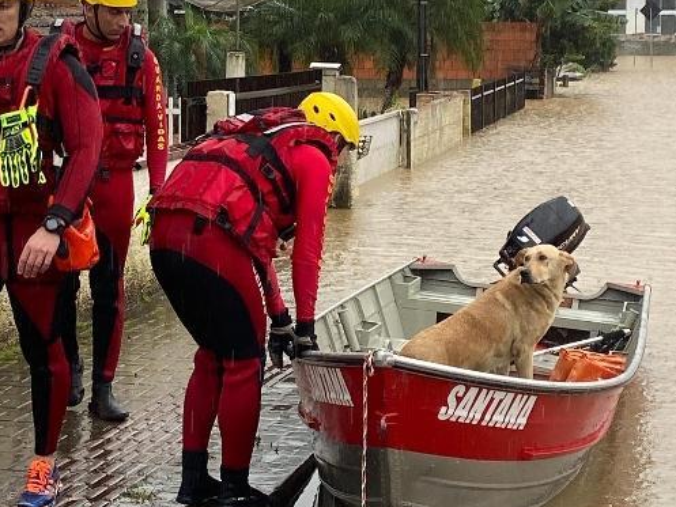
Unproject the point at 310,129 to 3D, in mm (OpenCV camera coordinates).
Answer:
(-115, -524, 6484)

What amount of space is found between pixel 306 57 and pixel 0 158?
78.1ft

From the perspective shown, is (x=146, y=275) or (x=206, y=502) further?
(x=146, y=275)

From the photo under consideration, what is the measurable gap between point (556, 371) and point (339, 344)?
1.22 metres

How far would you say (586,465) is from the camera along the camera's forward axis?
8.22 m

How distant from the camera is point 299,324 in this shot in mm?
6614

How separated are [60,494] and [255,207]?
5.34 feet

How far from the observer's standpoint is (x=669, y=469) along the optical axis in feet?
27.3

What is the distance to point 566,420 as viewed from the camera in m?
6.91

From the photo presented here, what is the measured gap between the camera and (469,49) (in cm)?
3212

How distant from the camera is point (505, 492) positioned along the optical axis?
6.93 meters

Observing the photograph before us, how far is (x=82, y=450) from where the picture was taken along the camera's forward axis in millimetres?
7528

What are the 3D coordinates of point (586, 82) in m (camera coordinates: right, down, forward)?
(7.63, -5.25, 46.93)

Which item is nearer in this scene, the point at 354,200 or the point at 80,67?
the point at 80,67

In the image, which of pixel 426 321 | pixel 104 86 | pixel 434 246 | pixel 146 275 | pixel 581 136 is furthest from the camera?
pixel 581 136

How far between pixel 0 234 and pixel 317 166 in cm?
133

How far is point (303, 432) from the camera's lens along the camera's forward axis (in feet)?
26.7

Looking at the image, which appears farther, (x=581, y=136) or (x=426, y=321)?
(x=581, y=136)

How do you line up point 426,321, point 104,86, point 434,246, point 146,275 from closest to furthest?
point 104,86
point 426,321
point 146,275
point 434,246

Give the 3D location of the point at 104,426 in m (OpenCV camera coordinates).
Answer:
(-1.22, 0.90, 7.99)

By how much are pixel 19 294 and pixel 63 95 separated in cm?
83

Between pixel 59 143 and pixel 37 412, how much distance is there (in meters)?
1.15

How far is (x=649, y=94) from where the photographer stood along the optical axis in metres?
40.3
